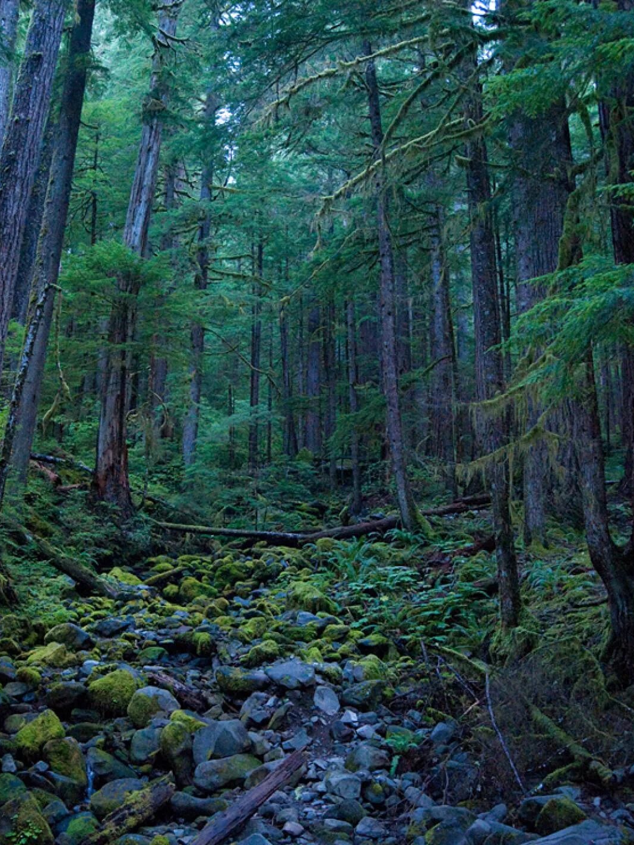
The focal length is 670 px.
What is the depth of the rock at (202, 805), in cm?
455.1
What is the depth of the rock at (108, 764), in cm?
479.7
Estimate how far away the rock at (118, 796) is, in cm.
444.1
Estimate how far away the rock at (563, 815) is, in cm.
396.7
